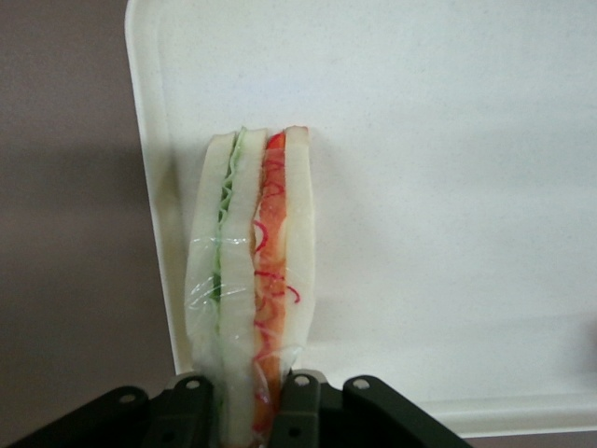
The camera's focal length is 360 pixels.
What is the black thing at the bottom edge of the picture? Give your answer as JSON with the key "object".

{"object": "gripper"}

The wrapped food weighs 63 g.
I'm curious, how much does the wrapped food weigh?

63 g

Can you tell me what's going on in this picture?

A black gripper is at a plastic-wrapped sandwich with green and reddish-orange fillings on a white tray.

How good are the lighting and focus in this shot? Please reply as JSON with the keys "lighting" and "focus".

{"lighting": "somewhat dim and uneven", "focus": "slightly soft"}

How far is the sandwich at (256, 280) from where the picture was taken, in cm?

13.0

